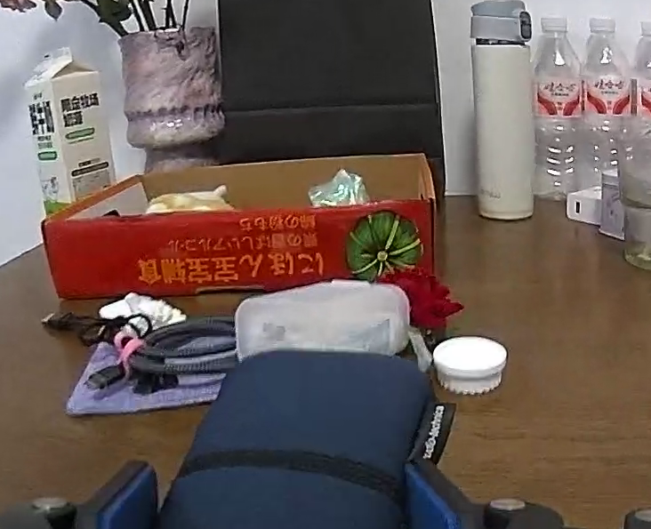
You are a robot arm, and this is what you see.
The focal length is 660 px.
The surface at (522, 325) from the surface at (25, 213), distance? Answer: roughly 87.4 cm
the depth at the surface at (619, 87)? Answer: Its depth is about 72.5 cm.
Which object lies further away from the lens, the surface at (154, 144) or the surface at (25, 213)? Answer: It's the surface at (25, 213).
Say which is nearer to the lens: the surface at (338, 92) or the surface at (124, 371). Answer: Should be the surface at (124, 371).
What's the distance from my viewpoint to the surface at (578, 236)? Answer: Roughly 62.9 cm from the viewpoint.
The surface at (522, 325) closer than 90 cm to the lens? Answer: yes
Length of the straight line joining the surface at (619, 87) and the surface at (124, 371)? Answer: About 64.9 cm.
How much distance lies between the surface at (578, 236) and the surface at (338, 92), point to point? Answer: They're about 31.1 cm apart.
